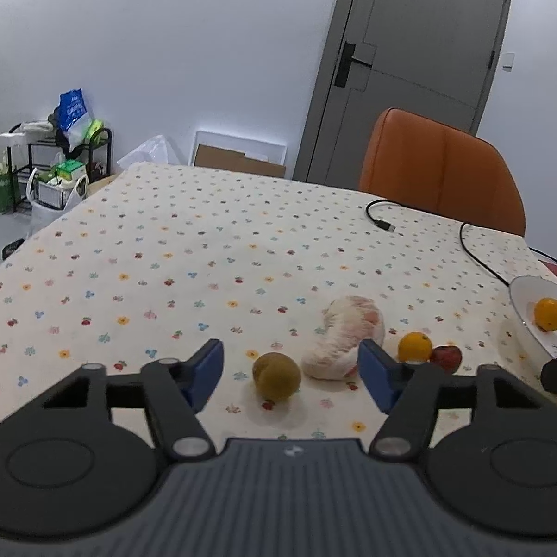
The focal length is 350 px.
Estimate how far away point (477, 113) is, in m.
1.513
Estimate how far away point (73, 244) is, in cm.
26.3
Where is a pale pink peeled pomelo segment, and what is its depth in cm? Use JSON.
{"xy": [343, 343], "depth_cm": 21.9}
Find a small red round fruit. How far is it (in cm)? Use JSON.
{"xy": [446, 356], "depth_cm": 22.2}
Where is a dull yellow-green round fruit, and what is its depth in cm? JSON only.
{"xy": [276, 375], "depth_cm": 17.9}
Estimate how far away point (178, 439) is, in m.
0.061
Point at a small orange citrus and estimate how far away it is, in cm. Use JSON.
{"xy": [416, 347], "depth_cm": 22.5}
